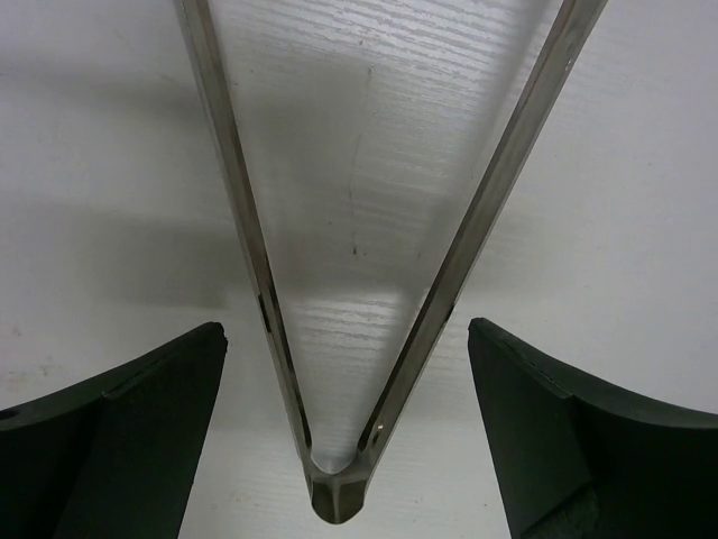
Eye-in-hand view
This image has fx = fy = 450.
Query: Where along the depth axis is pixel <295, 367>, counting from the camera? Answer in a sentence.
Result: The depth of pixel <295, 367> is 7 in.
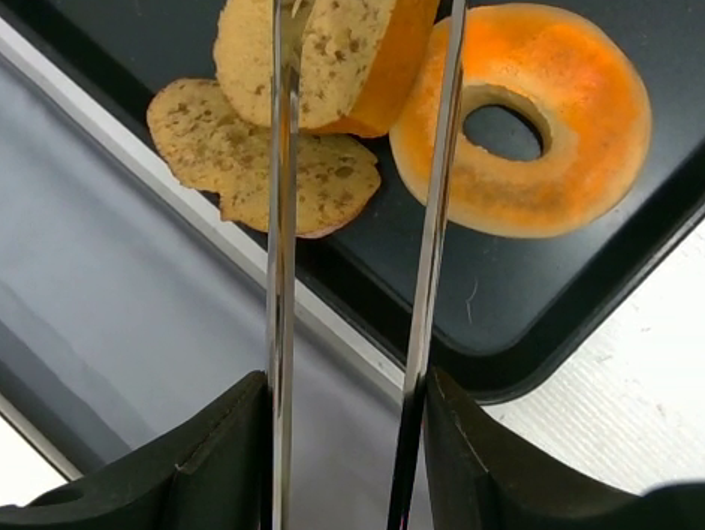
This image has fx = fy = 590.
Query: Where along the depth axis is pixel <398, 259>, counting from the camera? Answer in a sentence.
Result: The depth of pixel <398, 259> is 10 in.
